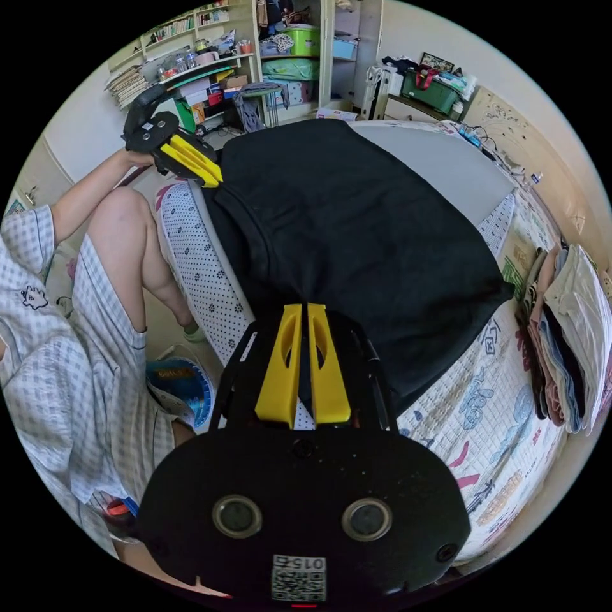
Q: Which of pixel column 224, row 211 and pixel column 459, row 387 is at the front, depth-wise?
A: pixel column 459, row 387
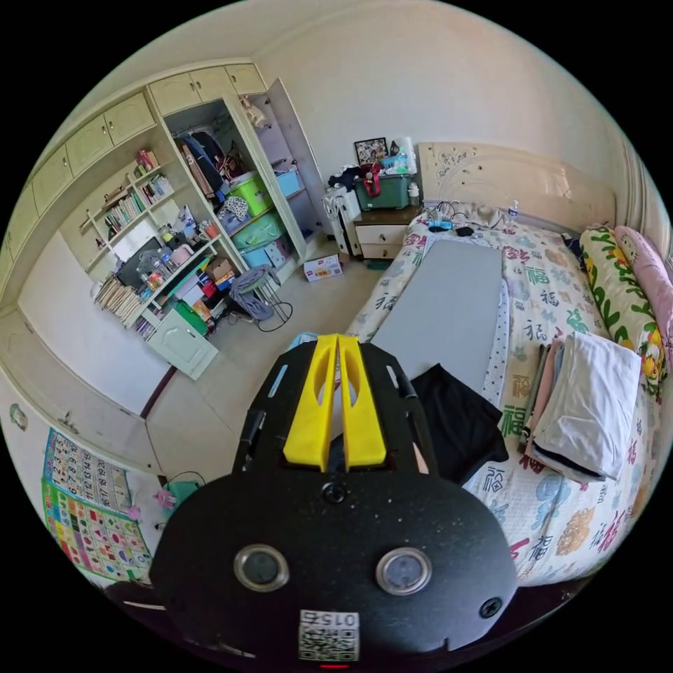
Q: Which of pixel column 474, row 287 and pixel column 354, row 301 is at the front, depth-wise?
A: pixel column 474, row 287
